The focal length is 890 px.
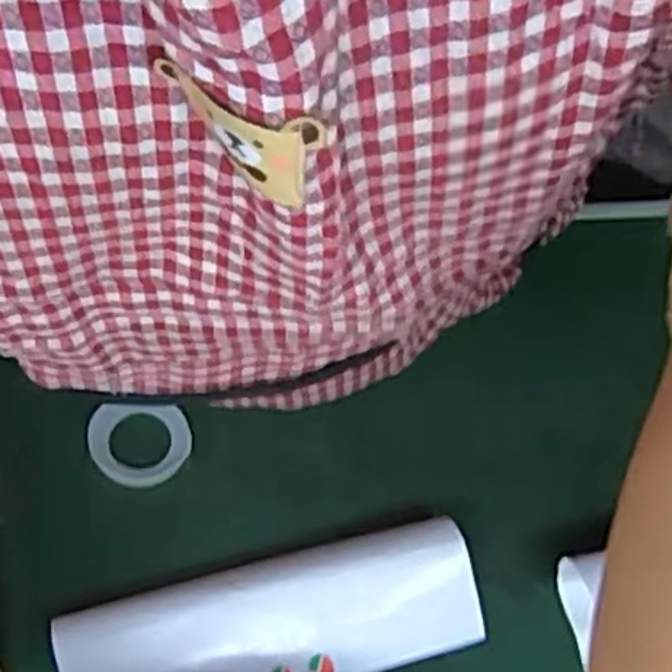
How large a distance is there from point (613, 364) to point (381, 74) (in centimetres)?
28.3

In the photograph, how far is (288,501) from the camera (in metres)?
0.53

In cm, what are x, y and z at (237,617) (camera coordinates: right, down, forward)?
(-5.3, 15.3, 46.5)

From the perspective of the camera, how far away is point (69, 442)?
0.51m

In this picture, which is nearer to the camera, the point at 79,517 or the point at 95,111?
the point at 95,111

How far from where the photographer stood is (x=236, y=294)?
333mm

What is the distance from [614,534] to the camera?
0.29 m

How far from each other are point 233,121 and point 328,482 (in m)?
0.33

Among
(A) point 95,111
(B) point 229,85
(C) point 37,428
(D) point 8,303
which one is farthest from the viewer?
(C) point 37,428

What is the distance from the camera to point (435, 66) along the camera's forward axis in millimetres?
252

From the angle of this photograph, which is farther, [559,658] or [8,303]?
[559,658]

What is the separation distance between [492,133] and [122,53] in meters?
0.11

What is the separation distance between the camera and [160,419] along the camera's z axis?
527 mm

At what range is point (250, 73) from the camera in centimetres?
21.2

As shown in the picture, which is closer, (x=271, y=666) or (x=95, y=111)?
(x=95, y=111)

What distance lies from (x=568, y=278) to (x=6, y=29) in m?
0.34

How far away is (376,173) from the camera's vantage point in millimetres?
284

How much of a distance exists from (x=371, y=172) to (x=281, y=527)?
0.29 meters

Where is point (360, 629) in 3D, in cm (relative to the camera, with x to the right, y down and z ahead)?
(1.3, 16.0, 47.3)

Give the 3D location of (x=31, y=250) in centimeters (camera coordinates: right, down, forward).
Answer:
(-10.0, -2.7, 28.9)

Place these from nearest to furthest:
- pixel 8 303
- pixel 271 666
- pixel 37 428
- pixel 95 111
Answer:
1. pixel 95 111
2. pixel 8 303
3. pixel 271 666
4. pixel 37 428

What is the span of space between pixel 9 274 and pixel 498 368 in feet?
0.97

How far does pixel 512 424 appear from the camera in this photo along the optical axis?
50.9 cm
